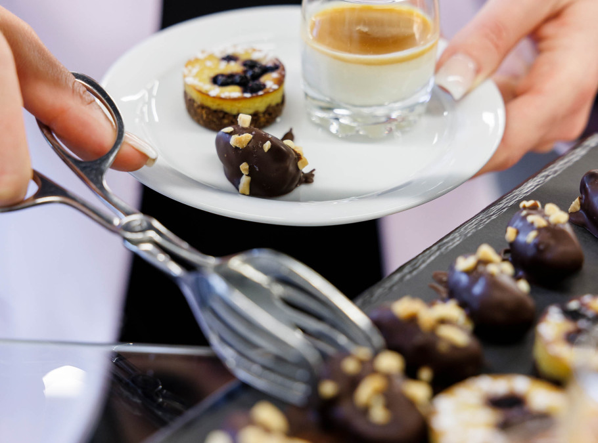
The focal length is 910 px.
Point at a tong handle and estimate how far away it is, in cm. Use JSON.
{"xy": [102, 163], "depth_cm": 41.2}
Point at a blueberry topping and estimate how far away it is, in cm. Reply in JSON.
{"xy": [245, 75], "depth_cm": 50.9}
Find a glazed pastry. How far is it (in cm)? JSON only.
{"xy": [431, 339], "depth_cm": 33.1}
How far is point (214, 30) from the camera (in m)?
0.580
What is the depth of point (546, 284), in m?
0.376
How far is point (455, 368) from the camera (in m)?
0.331
